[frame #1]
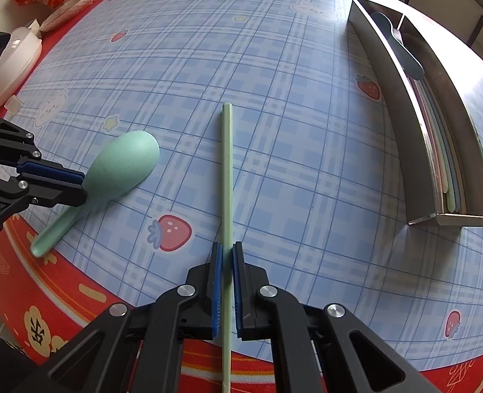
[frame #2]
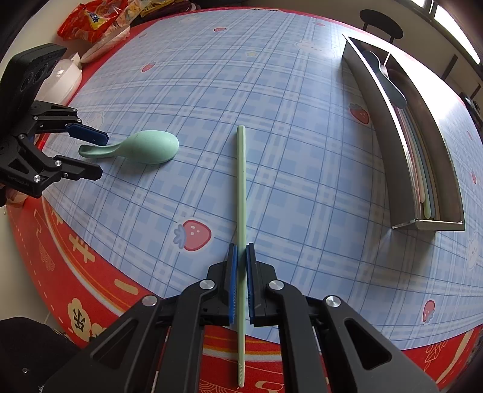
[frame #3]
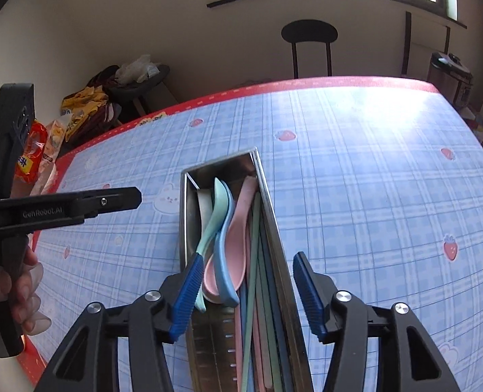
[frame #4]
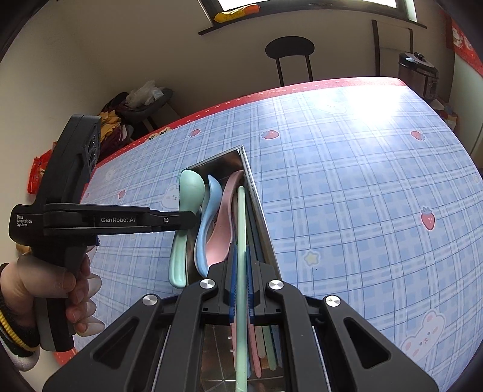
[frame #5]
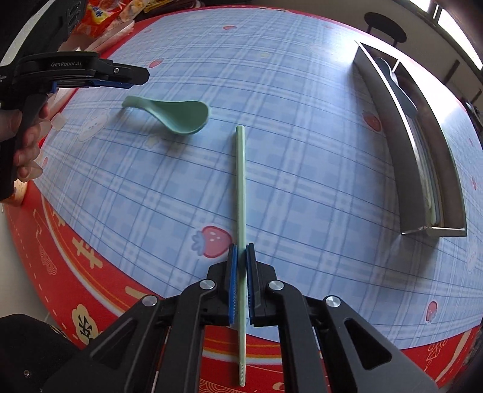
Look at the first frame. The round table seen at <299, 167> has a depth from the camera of 0.146m.
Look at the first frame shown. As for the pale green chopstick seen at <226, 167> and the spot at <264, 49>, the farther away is the spot at <264, 49>.
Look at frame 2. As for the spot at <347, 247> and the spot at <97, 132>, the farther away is the spot at <97, 132>.
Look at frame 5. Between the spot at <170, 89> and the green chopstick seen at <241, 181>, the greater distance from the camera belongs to the spot at <170, 89>.
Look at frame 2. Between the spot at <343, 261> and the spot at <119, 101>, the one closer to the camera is the spot at <343, 261>.
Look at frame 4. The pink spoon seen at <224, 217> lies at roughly 0.212m from the camera.
